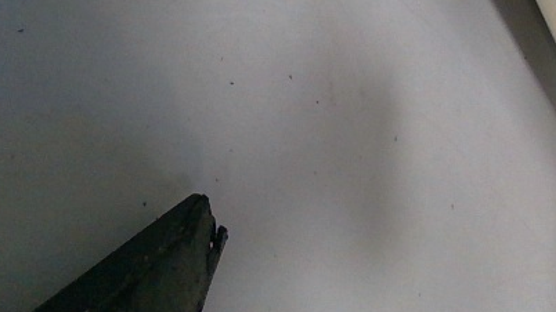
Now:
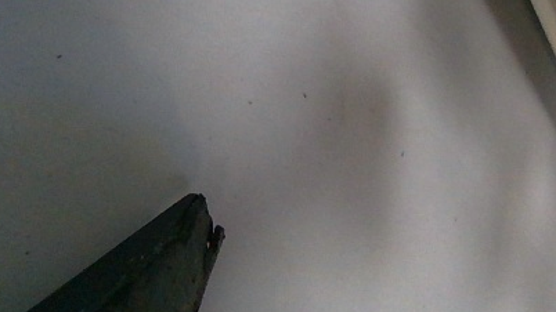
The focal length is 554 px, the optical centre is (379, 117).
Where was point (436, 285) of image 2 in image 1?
[434, 274]
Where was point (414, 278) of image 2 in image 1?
[411, 267]
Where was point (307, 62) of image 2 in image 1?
[293, 43]
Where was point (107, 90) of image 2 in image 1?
[75, 70]
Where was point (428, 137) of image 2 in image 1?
[423, 122]
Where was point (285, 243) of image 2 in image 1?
[273, 231]
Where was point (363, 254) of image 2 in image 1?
[356, 243]
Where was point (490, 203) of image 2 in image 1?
[489, 190]
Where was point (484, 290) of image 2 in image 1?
[485, 279]
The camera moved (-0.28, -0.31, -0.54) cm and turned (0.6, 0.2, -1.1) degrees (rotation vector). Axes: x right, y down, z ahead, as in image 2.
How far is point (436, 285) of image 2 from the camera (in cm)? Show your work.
Match in image 1: (434, 274)
Lens distortion: small
With the camera's turn undone = (434, 274) rotated by (-0.6, -0.2, 1.1) degrees = (429, 281)
Disparity in x = 429 - 436 = -7 px, too small to triangulate
Depth: about 19.1 cm
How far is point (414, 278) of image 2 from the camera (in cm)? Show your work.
Match in image 1: (411, 267)
Lens distortion: small
With the camera's turn undone = (411, 267) rotated by (-0.6, -0.2, 1.1) degrees = (406, 274)
Disparity in x = 406 - 414 = -8 px, too small to triangulate
Depth: about 17.9 cm
